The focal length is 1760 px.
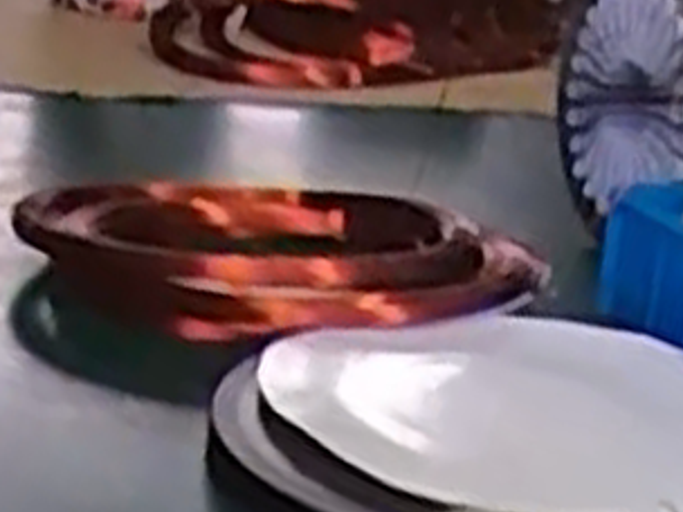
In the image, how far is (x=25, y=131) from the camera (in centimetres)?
113.3

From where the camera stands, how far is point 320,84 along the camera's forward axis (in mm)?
1210

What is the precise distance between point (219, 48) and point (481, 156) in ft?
0.833

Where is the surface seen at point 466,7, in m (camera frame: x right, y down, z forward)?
(0.094, -0.188, 1.337)

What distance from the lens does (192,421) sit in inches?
25.85

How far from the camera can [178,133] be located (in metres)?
1.189

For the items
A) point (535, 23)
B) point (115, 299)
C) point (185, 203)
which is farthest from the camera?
point (535, 23)

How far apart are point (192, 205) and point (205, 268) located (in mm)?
109

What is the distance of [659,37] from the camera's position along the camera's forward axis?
0.838 m

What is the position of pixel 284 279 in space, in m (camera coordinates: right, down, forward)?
(-0.025, 0.010, 0.758)

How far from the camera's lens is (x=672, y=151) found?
0.846 meters

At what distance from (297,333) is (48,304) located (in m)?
0.119

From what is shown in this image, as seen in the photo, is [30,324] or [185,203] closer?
[30,324]

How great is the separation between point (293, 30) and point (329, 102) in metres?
0.153

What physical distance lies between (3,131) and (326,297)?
1.404ft

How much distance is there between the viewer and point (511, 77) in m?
1.261

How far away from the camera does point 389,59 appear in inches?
51.37

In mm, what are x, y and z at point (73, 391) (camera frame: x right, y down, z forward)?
(-104, 53, 679)

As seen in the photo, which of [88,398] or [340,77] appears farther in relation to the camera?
[340,77]

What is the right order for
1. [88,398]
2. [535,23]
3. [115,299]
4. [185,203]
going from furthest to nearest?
[535,23]
[185,203]
[115,299]
[88,398]

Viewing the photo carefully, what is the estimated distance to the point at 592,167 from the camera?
2.991 ft

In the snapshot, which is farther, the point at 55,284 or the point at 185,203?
the point at 185,203
